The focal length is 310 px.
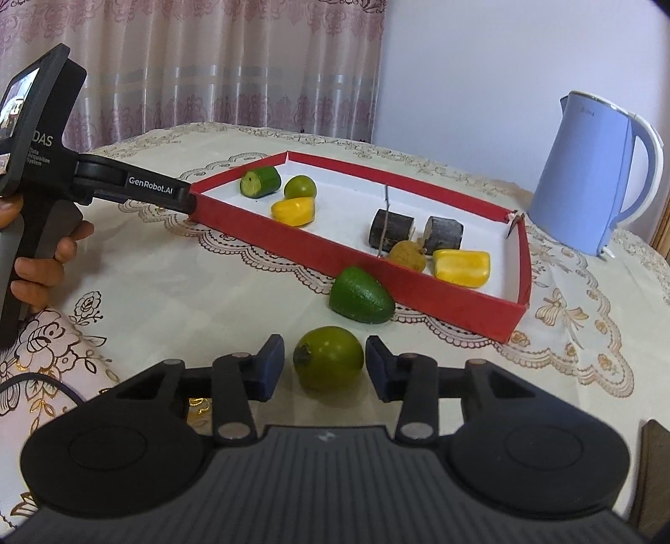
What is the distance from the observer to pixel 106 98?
66.3 cm

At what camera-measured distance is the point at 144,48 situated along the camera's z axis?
2.093ft

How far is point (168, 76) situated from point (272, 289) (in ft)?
3.191

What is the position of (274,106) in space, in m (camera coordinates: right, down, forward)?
(-0.182, -0.575, 1.022)

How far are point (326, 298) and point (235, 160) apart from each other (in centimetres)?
35.6

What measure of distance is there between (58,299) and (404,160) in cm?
58.0

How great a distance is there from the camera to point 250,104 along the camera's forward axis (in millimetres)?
1005

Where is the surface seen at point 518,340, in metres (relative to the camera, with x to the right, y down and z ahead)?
(0.143, 0.056, 0.194)

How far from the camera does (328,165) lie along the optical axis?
1.308 ft

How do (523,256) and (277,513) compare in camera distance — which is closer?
(277,513)

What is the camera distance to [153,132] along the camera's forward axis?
2.249 feet

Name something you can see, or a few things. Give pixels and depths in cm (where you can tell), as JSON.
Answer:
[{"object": "green wedge", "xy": [360, 296], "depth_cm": 18.9}, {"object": "red tray", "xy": [419, 270]}, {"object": "blue kettle", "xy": [595, 176]}, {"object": "round green fruit", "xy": [328, 358], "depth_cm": 12.5}]

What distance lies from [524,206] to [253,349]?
1.621 ft

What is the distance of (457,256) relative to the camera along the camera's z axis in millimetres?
235

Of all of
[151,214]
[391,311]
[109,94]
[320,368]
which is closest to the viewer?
[320,368]

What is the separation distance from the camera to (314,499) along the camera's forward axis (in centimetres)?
4.0

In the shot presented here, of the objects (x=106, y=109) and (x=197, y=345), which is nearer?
(x=197, y=345)

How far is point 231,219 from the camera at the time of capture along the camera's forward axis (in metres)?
0.261
